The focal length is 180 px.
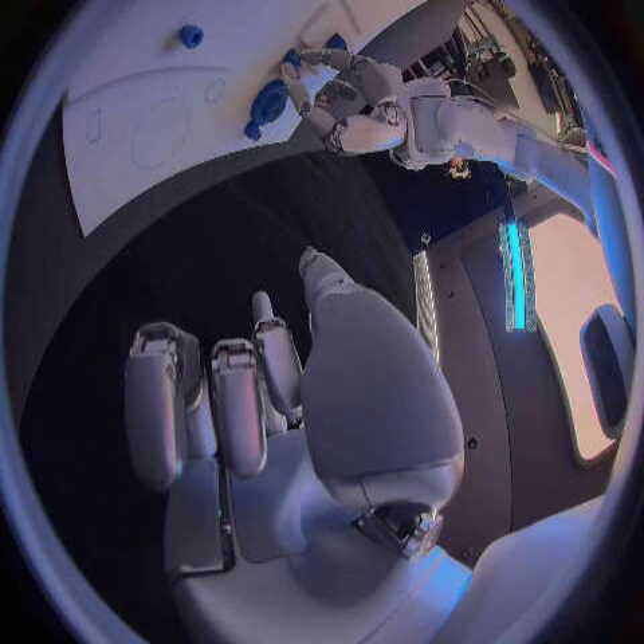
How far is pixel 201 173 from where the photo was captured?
0.204 meters

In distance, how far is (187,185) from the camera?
192 millimetres

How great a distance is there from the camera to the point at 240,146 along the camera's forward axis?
0.218 meters

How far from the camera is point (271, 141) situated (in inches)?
10.97

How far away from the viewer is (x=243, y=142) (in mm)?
214

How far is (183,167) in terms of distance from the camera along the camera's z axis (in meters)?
0.150

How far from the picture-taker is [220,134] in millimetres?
162
